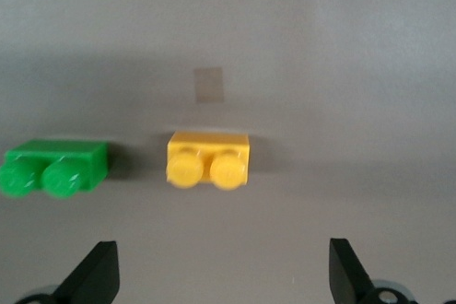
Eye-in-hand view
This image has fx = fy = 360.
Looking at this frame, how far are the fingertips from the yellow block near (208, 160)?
about 11.6 centimetres
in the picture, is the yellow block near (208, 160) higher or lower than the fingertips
higher
